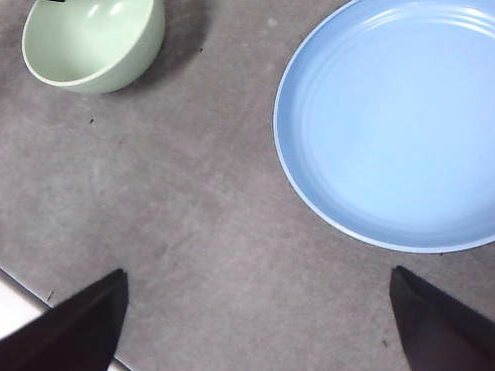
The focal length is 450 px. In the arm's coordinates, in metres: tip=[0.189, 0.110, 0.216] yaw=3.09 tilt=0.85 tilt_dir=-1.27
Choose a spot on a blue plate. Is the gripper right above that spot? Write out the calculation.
Blue plate: pixel (424, 114)
Spot straight below the gripper: (366, 335)
Error right in the picture: about 0.054 m
Error up in the picture: about 0.149 m
Picture right, in the arm's axes = (cos(yaw), sin(yaw)) = (cos(3.09), sin(3.09)) = (-0.999, 0.052)
Picture up, in the arm's axes = (-sin(yaw), cos(yaw)) = (-0.052, -0.999)
Move = error right * picture right + error up * picture up = 0.054 * (-0.999, 0.052) + 0.149 * (-0.052, -0.999) = (-0.062, -0.146) m
New position = tip + move = (0.189, 0.110) + (-0.062, -0.146) = (0.127, -0.036) m
Distance to move = sqrt((-0.062)^2 + (-0.146)^2) = 0.159 m
Lined up (within 0.02 m)? 0.159 >= 0.02, so no
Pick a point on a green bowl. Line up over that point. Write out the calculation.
Green bowl: pixel (88, 44)
Spot straight below the gripper: (366, 335)
Error right in the picture: about -0.232 m
Error up in the picture: about 0.262 m
Picture right, in the arm's axes = (cos(yaw), sin(yaw)) = (cos(3.09), sin(3.09)) = (-0.999, 0.052)
Picture up, in the arm's axes = (-sin(yaw), cos(yaw)) = (-0.052, -0.999)
Move = error right * picture right + error up * picture up = -0.232 * (-0.999, 0.052) + 0.262 * (-0.052, -0.999) = (0.218, -0.274) m
New position = tip + move = (0.189, 0.110) + (0.218, -0.274) = (0.407, -0.164) m
Distance to move = sqrt(0.218^2 + (-0.274)^2) = 0.350 m
Lined up to begin with (within 0.02 m)? 0.350 >= 0.02, so no
